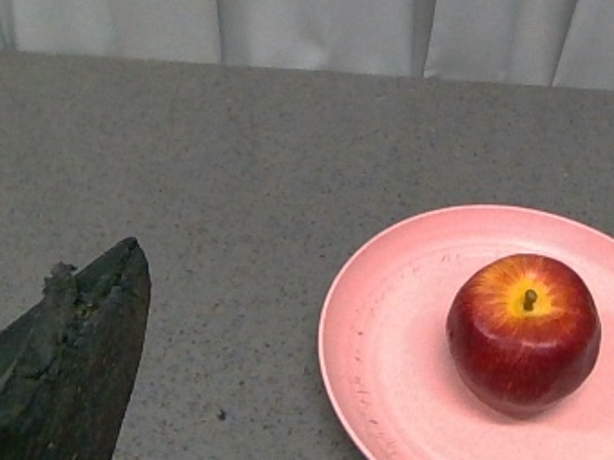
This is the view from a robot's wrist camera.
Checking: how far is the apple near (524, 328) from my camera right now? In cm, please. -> 36.2
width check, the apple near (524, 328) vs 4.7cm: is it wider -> Yes
